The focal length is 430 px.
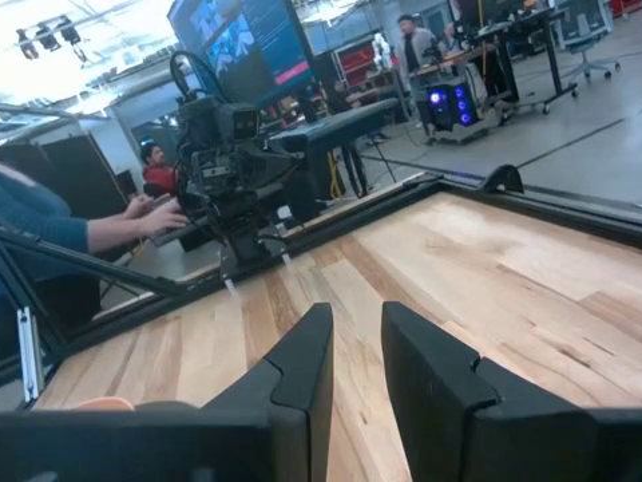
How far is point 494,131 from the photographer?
14.661ft

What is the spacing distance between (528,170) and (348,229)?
2.846 m

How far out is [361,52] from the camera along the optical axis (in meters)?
4.877

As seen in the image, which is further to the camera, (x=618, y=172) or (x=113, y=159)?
(x=113, y=159)

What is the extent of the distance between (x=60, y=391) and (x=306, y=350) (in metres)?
0.683

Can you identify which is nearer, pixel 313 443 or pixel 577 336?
pixel 313 443

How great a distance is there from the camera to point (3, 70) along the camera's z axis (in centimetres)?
438.5

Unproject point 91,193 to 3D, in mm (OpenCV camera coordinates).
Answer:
(-2408, -498, 4499)

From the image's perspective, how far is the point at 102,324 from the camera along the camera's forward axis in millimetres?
774

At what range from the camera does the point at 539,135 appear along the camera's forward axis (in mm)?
3807

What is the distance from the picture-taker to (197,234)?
1.051 m

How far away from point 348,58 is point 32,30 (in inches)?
130.41

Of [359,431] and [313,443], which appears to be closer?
[313,443]

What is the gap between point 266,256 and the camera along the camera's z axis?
0.765 metres

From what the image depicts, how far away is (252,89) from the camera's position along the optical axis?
4.033ft

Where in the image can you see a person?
[18,208]

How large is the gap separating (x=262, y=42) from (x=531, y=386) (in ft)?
3.860

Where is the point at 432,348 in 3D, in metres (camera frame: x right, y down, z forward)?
(0.020, 0.019, 0.078)
